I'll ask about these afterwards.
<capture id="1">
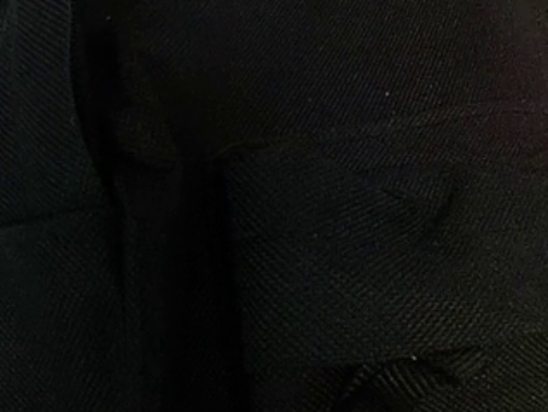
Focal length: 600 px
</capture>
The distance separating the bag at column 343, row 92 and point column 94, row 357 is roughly 0.135 meters.
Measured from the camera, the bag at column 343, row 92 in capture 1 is 0.223 meters away.
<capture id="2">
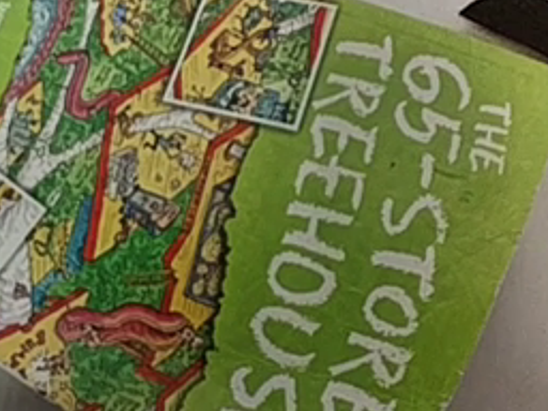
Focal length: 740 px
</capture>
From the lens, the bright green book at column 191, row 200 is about 0.184 meters away.
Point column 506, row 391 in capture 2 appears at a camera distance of 0.181 meters.
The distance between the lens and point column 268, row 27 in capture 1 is 0.223 meters.
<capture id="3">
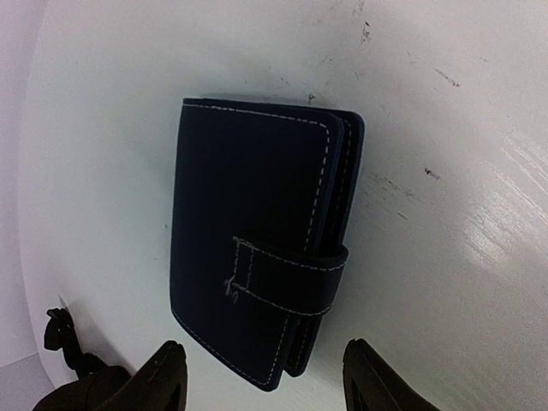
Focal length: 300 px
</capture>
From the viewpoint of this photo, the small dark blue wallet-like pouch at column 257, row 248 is 0.094 meters away.
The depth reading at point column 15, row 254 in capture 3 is 0.477 meters.
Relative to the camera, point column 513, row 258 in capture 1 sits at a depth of 0.217 meters.
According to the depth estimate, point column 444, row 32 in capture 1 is 0.246 meters from the camera.
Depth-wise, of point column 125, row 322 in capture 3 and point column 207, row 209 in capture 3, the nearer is point column 207, row 209 in capture 3.
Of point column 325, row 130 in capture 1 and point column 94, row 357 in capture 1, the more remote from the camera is point column 325, row 130 in capture 1.
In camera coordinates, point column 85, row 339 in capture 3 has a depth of 0.287 meters.
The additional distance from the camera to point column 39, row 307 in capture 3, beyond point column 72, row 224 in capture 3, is 0.189 meters.
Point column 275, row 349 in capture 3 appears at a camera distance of 0.098 meters.
